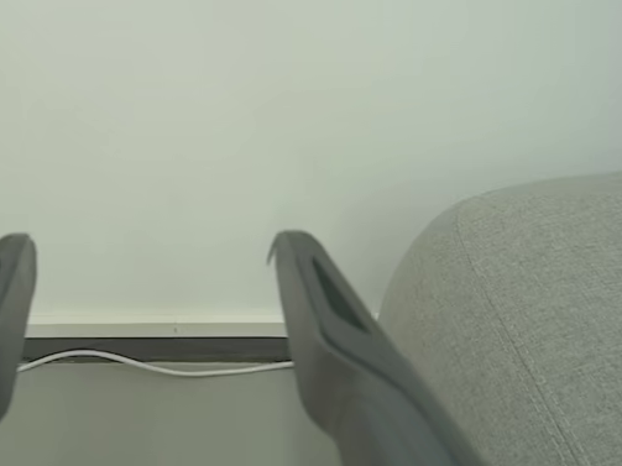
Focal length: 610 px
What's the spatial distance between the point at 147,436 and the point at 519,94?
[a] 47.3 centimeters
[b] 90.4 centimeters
[a]

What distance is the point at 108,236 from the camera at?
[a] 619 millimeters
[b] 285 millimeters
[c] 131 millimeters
[a]

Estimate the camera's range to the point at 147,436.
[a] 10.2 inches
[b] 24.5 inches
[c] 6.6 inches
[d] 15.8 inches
[b]

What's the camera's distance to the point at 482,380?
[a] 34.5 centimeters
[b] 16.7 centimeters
[a]

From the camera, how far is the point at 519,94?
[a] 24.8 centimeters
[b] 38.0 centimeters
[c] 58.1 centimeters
[c]

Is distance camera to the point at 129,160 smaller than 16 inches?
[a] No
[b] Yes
[a]

